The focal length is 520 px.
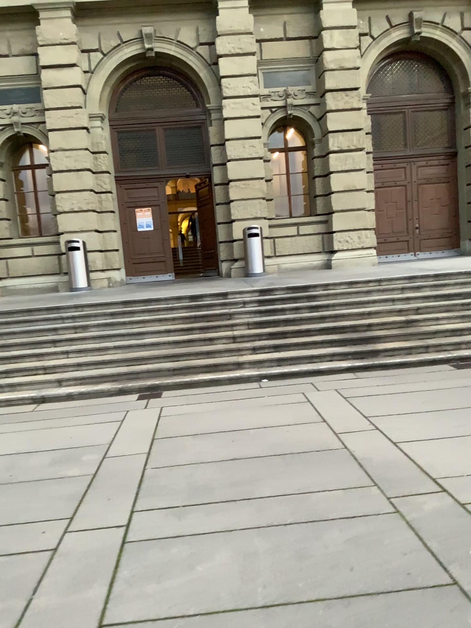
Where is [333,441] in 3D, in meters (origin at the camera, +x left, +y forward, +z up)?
(-0.85, 4.47, -1.15)

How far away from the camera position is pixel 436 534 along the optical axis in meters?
2.91

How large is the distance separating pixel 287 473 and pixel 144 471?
1135mm

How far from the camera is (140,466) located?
14.0ft

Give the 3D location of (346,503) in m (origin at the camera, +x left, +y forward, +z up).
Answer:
(-0.72, 3.37, -1.27)

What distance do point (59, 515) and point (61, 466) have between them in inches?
35.3

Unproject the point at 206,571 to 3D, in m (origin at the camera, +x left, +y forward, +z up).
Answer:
(0.15, 2.73, -1.39)

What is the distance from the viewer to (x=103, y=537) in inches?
125

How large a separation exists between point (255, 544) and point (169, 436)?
207 cm

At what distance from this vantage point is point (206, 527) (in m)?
3.19

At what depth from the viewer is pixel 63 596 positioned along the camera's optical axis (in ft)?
8.65

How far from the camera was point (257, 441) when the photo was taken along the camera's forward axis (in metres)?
4.61

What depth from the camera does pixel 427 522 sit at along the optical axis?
305 centimetres

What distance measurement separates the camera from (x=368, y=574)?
262cm

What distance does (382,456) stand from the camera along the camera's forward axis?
13.4ft
